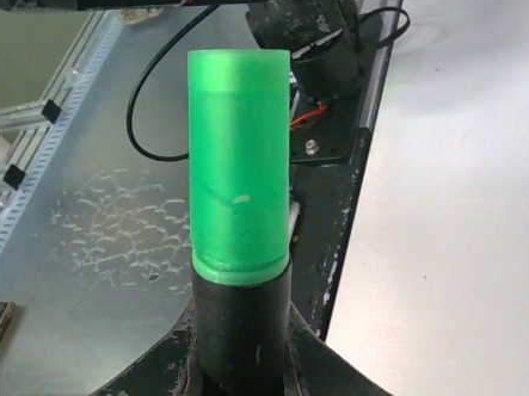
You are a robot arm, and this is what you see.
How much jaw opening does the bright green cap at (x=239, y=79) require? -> Width-wise, the bright green cap at (x=239, y=79) comes in at 1.4 cm.
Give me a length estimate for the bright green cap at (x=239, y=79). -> The true length of the bright green cap at (x=239, y=79), not its pixel size, is 3.4 cm.
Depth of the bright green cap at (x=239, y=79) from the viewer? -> The bright green cap at (x=239, y=79) sits 6.9 cm from the camera.
